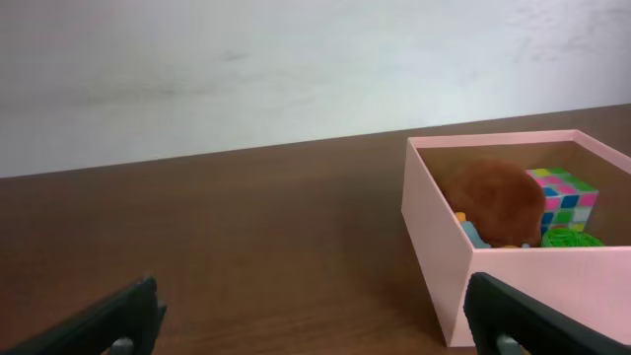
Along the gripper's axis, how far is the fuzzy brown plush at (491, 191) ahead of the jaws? Estimated 216 millimeters.
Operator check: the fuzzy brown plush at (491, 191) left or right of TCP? Confirmed: right.
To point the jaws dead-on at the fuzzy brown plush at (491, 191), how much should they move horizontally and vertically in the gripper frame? Move 178 millimeters to the right and 83 millimeters down.
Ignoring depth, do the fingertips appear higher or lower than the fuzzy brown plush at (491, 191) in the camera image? The fingertips are lower in the camera image.
